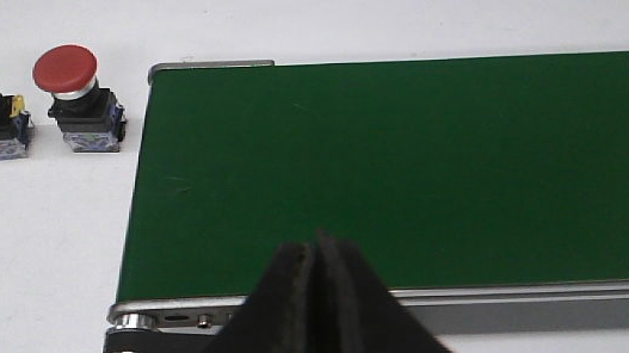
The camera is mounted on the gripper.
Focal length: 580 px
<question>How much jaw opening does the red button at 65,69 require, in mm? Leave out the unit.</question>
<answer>37</answer>
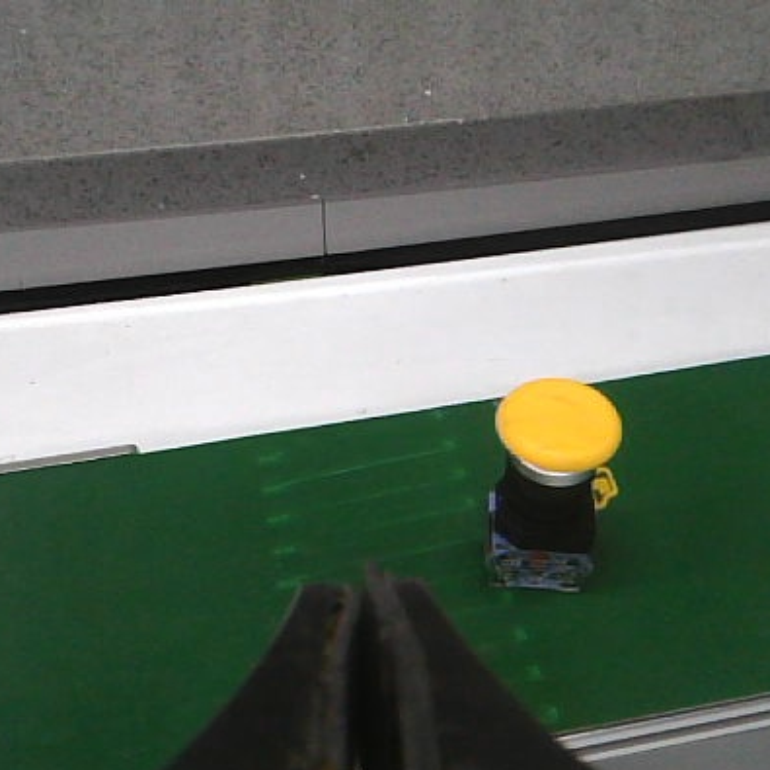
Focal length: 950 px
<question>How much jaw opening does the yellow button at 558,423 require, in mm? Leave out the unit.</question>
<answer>37</answer>
